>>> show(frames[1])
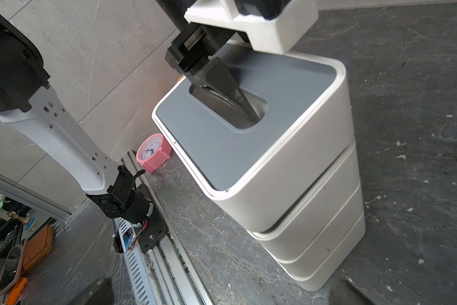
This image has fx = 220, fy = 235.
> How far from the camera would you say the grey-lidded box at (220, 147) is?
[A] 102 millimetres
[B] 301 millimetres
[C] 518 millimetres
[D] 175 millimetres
[D] 175 millimetres
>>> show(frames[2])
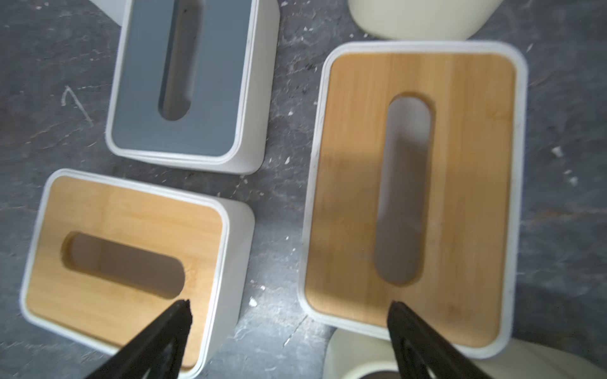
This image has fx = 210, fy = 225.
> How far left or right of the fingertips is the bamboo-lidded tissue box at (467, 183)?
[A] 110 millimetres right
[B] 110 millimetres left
[A] 110 millimetres right
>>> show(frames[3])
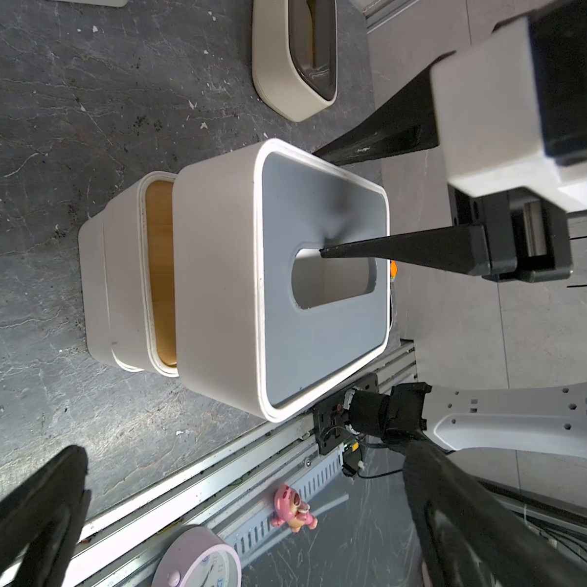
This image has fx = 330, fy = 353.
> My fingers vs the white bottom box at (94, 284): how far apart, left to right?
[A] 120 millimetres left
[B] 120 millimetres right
[A] 120 millimetres left
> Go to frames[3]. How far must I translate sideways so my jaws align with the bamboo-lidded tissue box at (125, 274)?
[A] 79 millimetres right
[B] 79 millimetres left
[B] 79 millimetres left
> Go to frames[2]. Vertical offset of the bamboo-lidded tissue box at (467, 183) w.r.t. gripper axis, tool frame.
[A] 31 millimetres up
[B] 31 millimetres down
[A] 31 millimetres up
